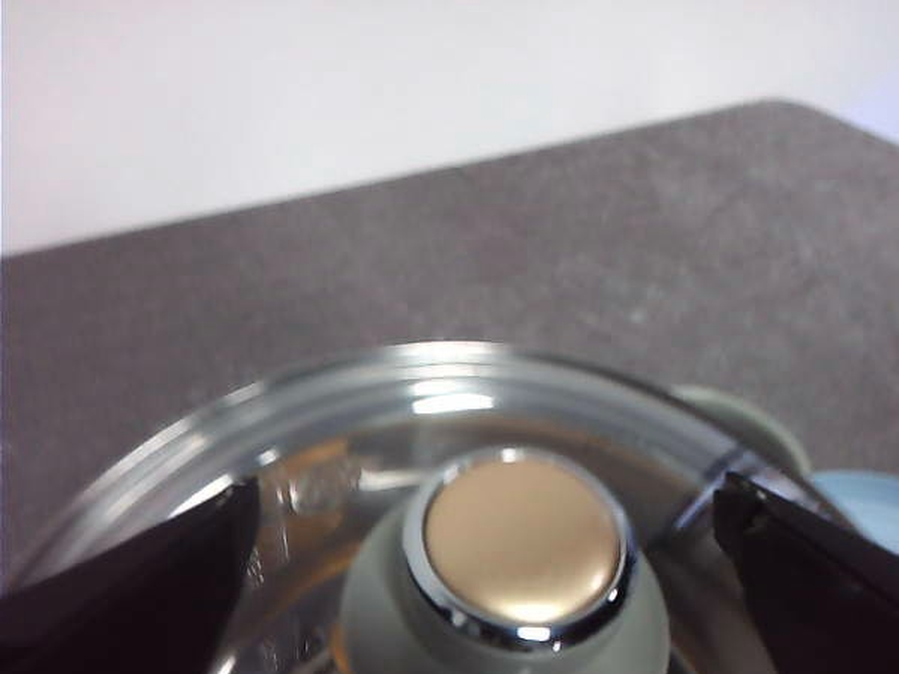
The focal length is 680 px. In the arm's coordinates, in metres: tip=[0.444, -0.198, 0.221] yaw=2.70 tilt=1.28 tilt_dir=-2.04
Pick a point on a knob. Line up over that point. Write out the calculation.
Knob: at (510, 592)
Where the gripper would land: (487, 529)
Offset right in the picture ≈ 0.005 m
Offset up in the picture ≈ -0.013 m
Picture right, in the arm's axes = (cos(yaw), sin(yaw)) = (cos(2.70), sin(2.70)) = (-0.904, 0.427)
Picture up, in the arm's axes = (-sin(yaw), cos(yaw)) = (-0.427, -0.904)
Move = offset right · picture right + offset up · picture up = 0.005 · (-0.904, 0.427) + (-0.013) · (-0.427, -0.904) = (0.001, 0.014) m
Goal = tip + move = (0.444, -0.198) + (0.001, 0.014) = (0.445, -0.184) m
Length of the move = √(0.001² + 0.014²) = 0.014 m
Lined up before moving (within 0.02 m)? 0.014 < 0.02, so yes
